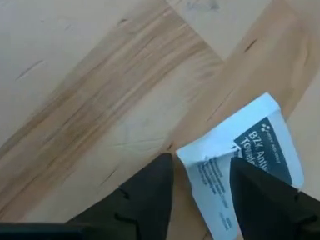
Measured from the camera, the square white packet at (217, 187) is 11.5 cm away.
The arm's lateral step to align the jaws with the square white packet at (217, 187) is 0.9 cm right.
